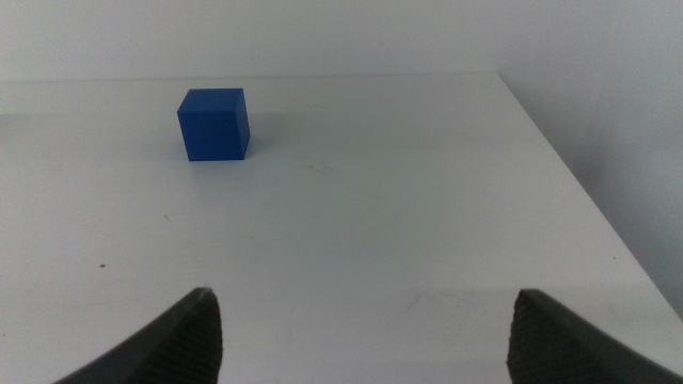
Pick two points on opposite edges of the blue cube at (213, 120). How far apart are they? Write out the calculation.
Actual size ≈ 6.8 cm
Edge pixels: (213, 89), (213, 160)
Size in pixels = 160 - 89 = 71 px
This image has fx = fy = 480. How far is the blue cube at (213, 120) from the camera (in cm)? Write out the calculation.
Depth = focal length * actual size / size in pixels = 480 * 6.8 / 71 = 46.0 cm
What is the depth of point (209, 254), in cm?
35.5
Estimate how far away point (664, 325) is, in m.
0.29
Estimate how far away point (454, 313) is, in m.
0.30
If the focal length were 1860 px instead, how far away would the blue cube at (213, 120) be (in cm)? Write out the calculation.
Depth = focal length * actual size / size in pixels = 1860 * 6.8 / 71 = 178.1 cm
